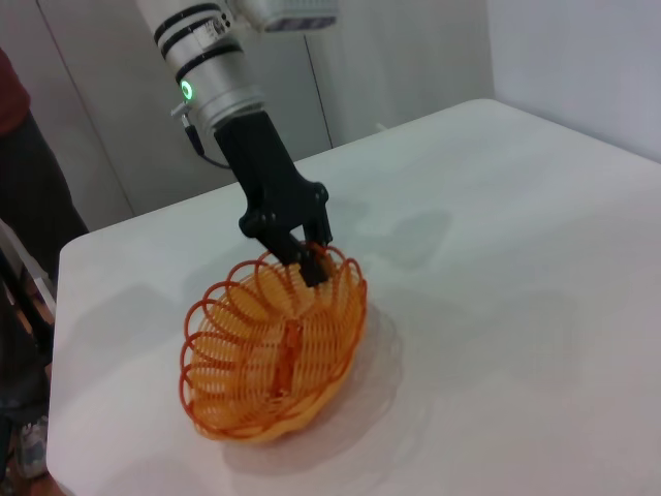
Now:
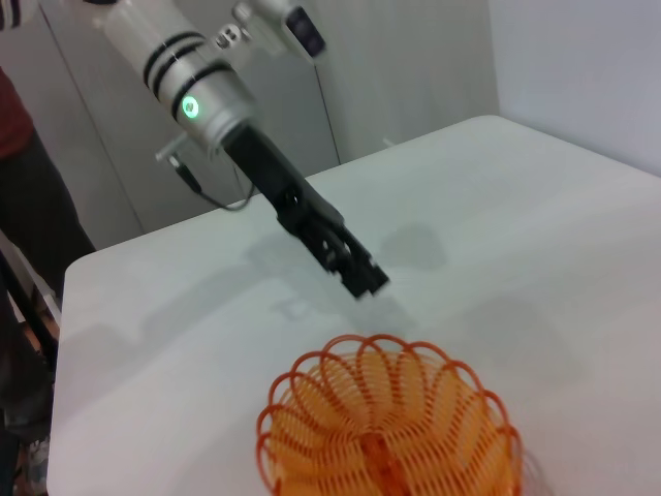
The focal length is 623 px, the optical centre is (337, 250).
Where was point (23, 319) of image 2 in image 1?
[14, 302]
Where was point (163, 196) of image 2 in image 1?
[155, 180]
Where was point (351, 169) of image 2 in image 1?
[345, 152]
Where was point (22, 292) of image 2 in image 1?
[11, 273]
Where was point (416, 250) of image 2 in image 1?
[410, 231]
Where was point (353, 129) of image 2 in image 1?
[347, 114]
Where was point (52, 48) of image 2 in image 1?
[42, 29]
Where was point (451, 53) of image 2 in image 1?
[446, 36]
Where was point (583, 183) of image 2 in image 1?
[575, 166]
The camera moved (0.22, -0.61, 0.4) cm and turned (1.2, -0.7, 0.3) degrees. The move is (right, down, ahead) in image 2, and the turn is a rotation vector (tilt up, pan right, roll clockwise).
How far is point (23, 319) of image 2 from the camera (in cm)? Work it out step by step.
In image 1: (14, 302)
Lens distortion: small
With the camera's turn undone = (14, 302) rotated by (-1.2, 0.7, -0.3) degrees = (23, 316)
Disparity in y = 316 - 319 = -3 px, too small to triangulate
Estimated depth ≈ 194.8 cm
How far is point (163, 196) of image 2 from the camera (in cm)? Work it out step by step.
In image 1: (155, 180)
Lens distortion: small
With the camera's turn undone = (155, 180) rotated by (-1.2, 0.7, -0.3) degrees = (163, 194)
Disparity in y = 194 - 196 = -2 px, too small to triangulate
Estimated depth ≈ 205.2 cm
